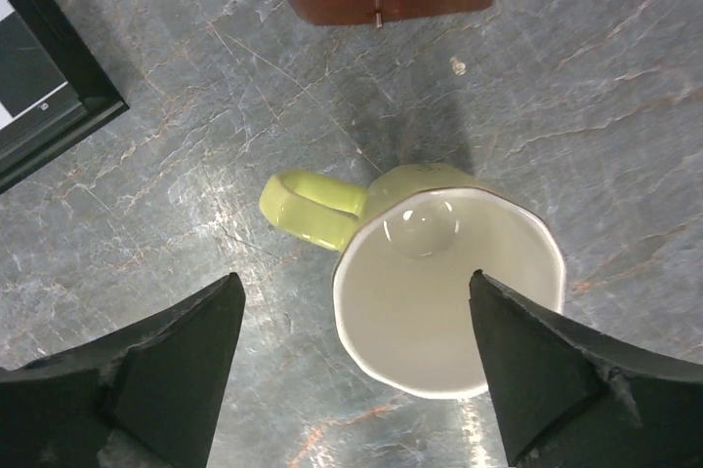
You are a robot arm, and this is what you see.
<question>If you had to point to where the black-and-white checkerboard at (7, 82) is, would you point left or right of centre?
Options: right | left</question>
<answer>left</answer>
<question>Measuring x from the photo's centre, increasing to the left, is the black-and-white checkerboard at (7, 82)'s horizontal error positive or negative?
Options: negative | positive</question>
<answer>positive</answer>
